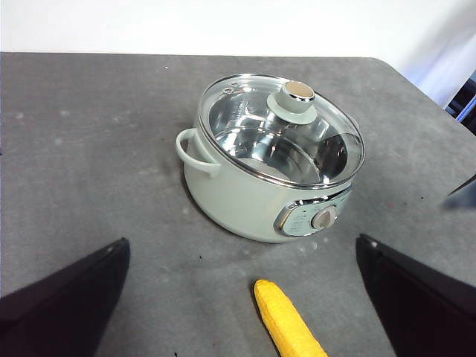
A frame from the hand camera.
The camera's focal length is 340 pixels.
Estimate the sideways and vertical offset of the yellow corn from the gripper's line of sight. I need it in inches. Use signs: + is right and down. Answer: [2.1, 8.4]
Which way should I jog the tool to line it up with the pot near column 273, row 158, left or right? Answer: right
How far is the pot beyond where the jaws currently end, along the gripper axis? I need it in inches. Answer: 17.0
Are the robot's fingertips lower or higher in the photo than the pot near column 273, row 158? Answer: lower
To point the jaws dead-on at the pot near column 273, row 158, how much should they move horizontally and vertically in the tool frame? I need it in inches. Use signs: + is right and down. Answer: [2.0, 3.7]
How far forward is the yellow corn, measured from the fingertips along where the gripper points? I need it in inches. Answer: 6.2
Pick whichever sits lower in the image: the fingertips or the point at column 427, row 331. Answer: the point at column 427, row 331
